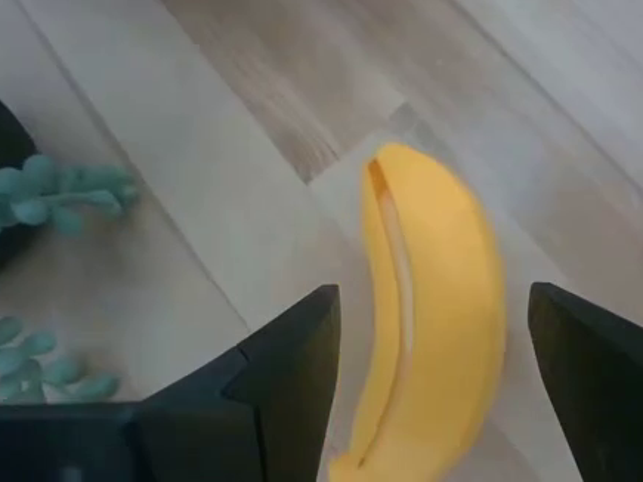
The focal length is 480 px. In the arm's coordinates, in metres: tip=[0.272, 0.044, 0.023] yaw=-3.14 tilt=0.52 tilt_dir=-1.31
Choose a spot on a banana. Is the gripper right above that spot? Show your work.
Banana: at (424, 305)
Going straight down, the gripper lands at: (438, 297)
Error right in the image ≈ -0.003 m
Error up in the image ≈ -0.002 m
Image right, in the arm's axes = (cos(yaw), sin(yaw)) = (cos(-3.14), sin(-3.14)) = (-1.000, -0.002)
Image up, in the arm's axes = (-sin(yaw), cos(yaw)) = (0.002, -1.000)
Move = error right × image right + error up × image up = -0.003 × (-1.000, -0.002) + (-0.002) × (0.002, -1.000) = (0.003, 0.002) m
Goal = tip + move = (0.272, 0.044) + (0.003, 0.002) = (0.275, 0.046) m
Distance to move = √(0.003² + 0.002²) = 0.004 m
Lined up (within 0.02 m)? 0.004 < 0.02, so yes
